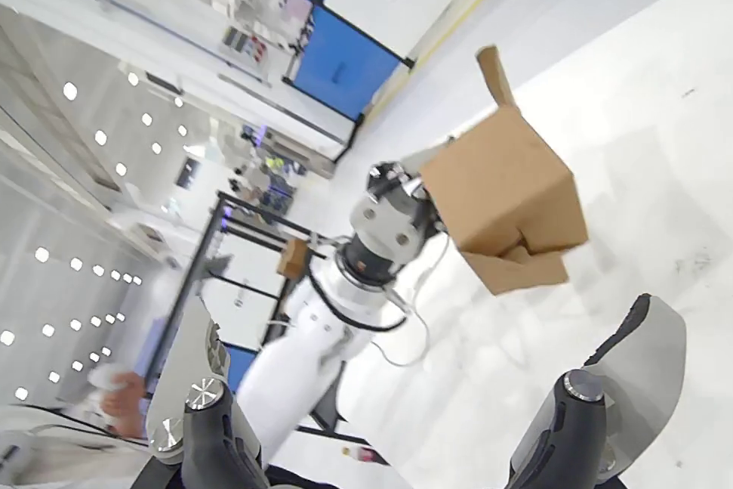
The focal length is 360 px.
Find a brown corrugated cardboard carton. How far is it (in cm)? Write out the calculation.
Pixel: (503, 192)
Opposite edges: (441, 215), (550, 149)
Size in the image = √((550 - 441)² + (215 - 149)²) = 127 px
Physical size ≈ 8.3 cm
Depth = focal length · physical size / size in the image = 360 · 8.3 / 127 = 23.5 cm
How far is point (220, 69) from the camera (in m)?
3.230
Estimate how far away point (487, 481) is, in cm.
35.1
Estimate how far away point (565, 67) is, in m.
0.471
